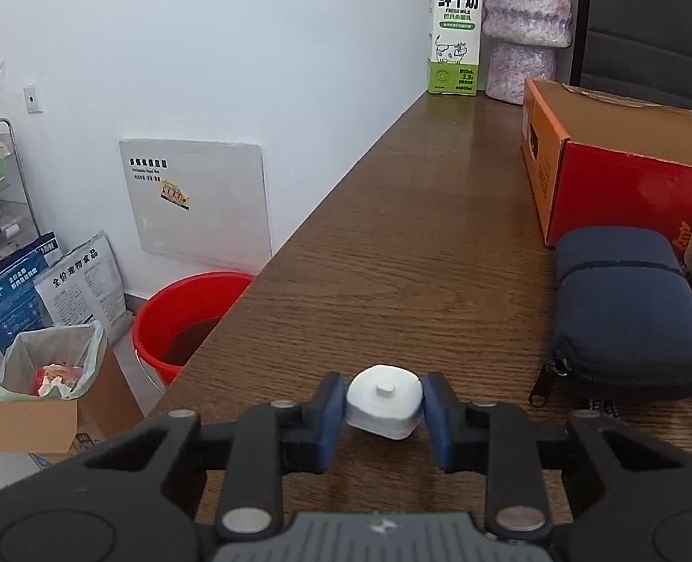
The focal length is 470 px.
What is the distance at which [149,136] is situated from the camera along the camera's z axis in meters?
1.02

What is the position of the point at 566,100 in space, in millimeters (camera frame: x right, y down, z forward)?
(223, -186, 417)

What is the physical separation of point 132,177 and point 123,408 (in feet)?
1.90

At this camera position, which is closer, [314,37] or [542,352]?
[542,352]

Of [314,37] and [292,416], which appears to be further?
[314,37]

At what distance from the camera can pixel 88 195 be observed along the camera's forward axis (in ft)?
3.96

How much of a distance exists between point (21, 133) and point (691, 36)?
168.9 centimetres

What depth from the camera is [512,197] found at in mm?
343

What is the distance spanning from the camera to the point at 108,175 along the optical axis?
1137 mm

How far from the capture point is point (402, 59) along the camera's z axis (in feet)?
2.42

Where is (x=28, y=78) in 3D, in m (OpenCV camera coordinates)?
(-0.952, -0.580, 1.052)

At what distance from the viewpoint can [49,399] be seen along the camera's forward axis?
68.9 cm

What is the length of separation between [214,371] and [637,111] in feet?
1.52

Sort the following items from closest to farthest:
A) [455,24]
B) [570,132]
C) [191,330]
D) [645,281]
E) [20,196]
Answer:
[645,281] < [570,132] < [455,24] < [191,330] < [20,196]

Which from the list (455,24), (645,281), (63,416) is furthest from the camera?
(63,416)

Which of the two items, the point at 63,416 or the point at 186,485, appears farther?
the point at 63,416

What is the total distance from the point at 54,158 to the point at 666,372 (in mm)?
1499

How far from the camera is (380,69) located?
0.76 meters

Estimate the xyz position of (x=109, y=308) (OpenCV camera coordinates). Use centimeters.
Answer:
(-71.7, 8.7, 128.9)

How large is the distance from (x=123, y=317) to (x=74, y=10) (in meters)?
0.90

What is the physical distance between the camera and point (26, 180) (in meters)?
1.29

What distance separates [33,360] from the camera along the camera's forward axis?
84.7 cm
